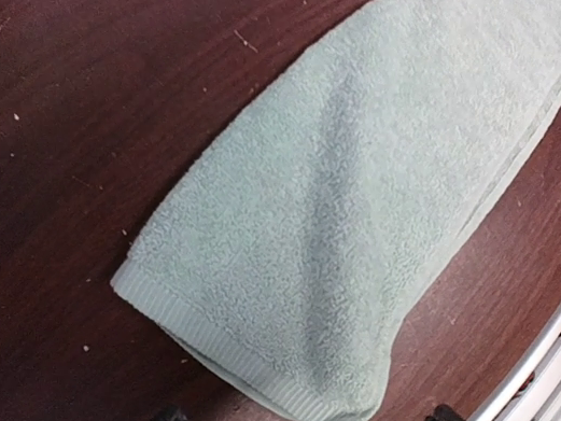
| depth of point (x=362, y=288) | 160 mm. |
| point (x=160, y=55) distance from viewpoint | 172 mm. |
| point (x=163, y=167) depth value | 164 mm. |
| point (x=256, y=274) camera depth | 157 mm. |
